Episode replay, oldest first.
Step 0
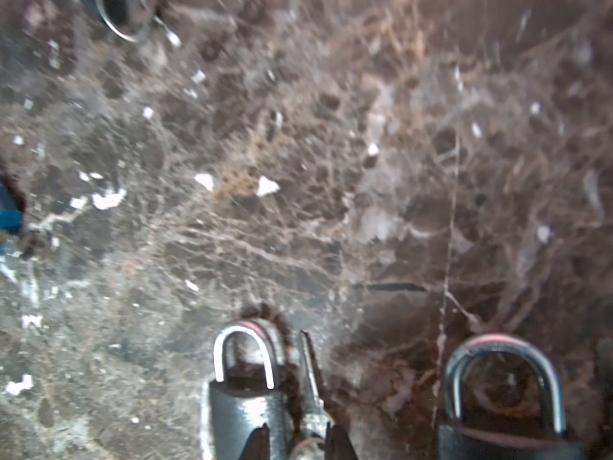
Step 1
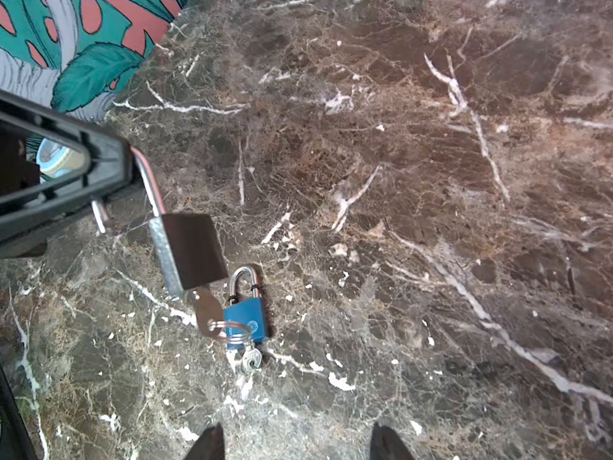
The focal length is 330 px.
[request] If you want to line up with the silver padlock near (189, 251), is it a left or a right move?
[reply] Left
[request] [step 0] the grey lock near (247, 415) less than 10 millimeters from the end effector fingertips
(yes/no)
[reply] No
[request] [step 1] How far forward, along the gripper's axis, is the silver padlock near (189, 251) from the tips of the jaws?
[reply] Around 47 millimeters
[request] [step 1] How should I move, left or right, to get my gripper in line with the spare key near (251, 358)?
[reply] Left
